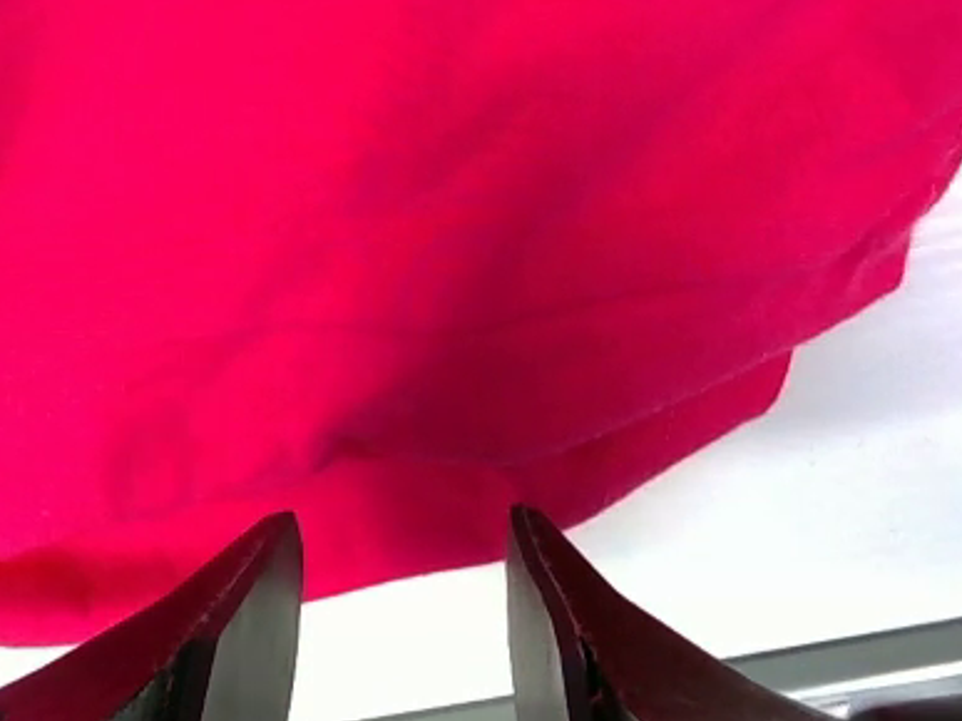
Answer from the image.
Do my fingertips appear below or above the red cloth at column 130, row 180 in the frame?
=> below
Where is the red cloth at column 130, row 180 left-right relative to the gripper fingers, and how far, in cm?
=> left by 3.7cm
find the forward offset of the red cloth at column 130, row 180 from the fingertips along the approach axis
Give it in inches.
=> 1.2in
